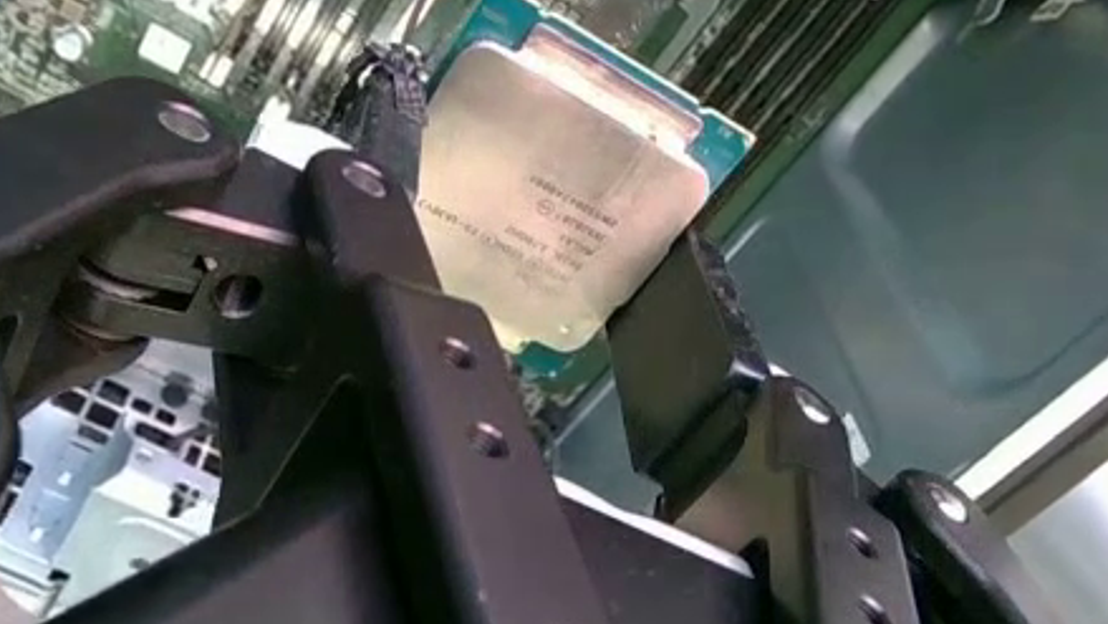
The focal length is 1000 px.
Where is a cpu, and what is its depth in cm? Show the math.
Pixel: (571, 188)
Edges: (428, 109), (659, 259)
Span in the image = √((659 − 428)² + (259 − 109)²) = 275 px
True span ≈ 4.2 cm
Depth = focal length × true span ÷ span in the image = 1000 × 4.2 ÷ 275 = 15.3 cm
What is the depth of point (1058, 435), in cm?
18.3
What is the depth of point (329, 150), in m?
0.116
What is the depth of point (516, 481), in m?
0.078
